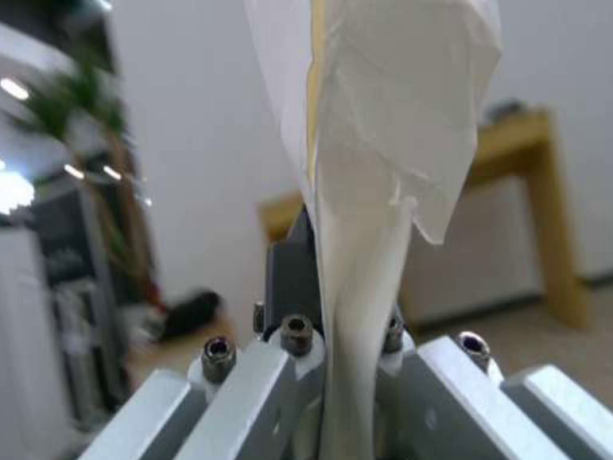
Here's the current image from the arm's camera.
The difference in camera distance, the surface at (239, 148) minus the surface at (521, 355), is 1.8 ft.
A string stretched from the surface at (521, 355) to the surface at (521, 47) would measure 4.1 ft.
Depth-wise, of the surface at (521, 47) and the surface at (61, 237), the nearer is the surface at (521, 47).
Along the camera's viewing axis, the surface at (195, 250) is 7.7 ft out.
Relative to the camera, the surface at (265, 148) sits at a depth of 7.5 ft.
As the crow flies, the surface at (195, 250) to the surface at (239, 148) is 1.8 ft.
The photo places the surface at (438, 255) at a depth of 7.5 ft.
